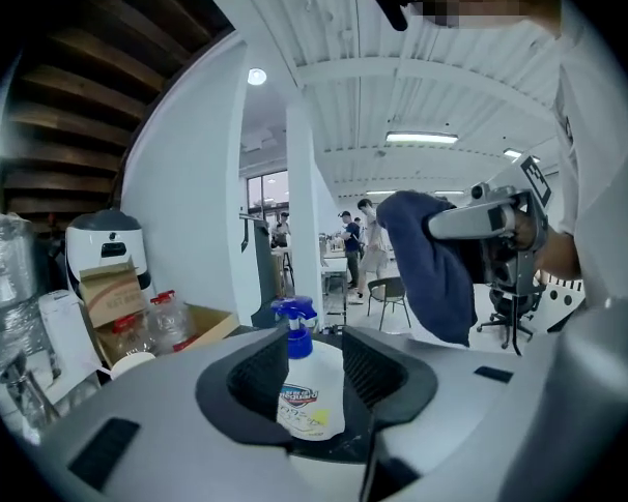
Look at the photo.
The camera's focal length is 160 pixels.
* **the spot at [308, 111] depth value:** 143 cm.
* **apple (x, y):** Not in the image.
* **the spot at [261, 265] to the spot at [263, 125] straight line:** 305 cm.
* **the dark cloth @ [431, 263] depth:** 12 cm.
